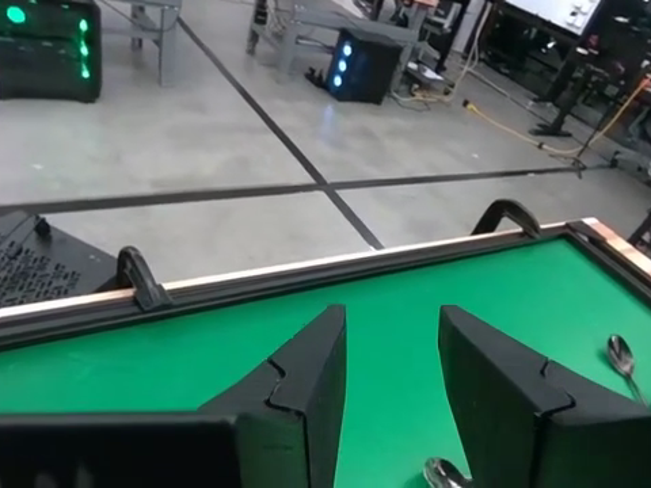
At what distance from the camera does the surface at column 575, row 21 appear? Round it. 4.4 m
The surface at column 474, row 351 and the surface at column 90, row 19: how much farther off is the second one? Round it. 2.0 m
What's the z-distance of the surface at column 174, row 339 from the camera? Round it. 0.4 m
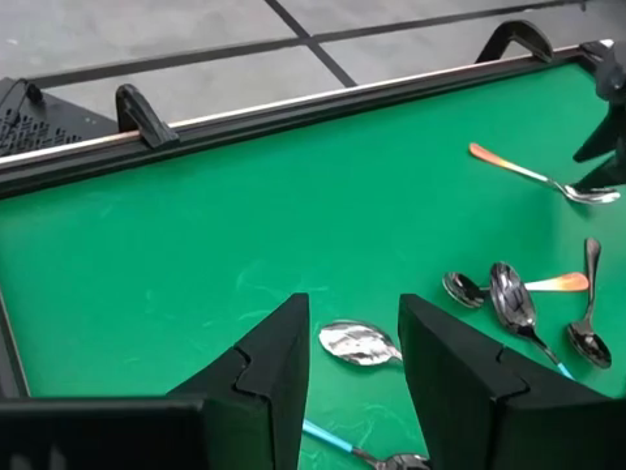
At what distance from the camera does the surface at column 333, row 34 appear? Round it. 2.2 m
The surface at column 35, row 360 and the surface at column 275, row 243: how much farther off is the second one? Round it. 0.1 m
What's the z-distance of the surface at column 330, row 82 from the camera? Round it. 1.9 m
